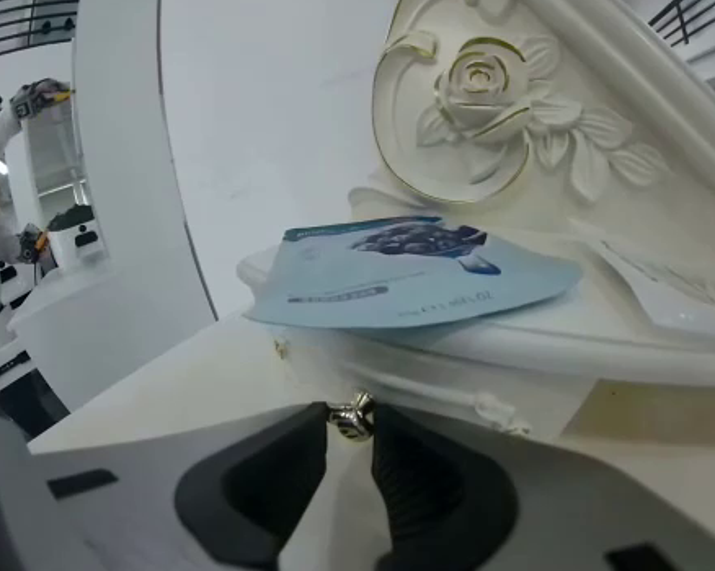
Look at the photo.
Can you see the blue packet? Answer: Yes
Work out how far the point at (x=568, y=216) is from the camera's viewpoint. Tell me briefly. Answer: It's about 13.4 centimetres away.
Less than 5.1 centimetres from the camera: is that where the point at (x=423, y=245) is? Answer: No
